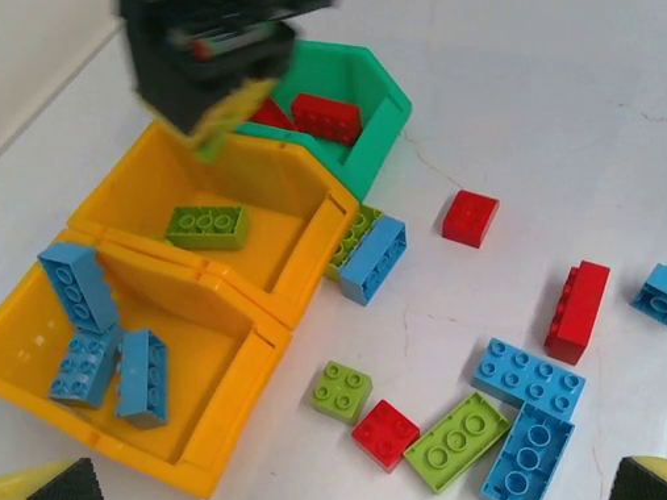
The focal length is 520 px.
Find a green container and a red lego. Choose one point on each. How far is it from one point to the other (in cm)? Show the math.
Green container: pixel (375, 103), depth ≈ 46.3 cm
Red lego: pixel (470, 215), depth ≈ 40.4 cm
Difference in the image plane ≈ 13.0 cm
Depth difference = 46.3 − 40.4 = 5.9 cm
Straight-line distance = √(difference in the image plane² + depth difference²) = √(13.0² + 5.9²) = 14.3 cm
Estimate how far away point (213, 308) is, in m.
0.352
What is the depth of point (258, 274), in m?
0.421
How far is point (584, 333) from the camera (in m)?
0.329
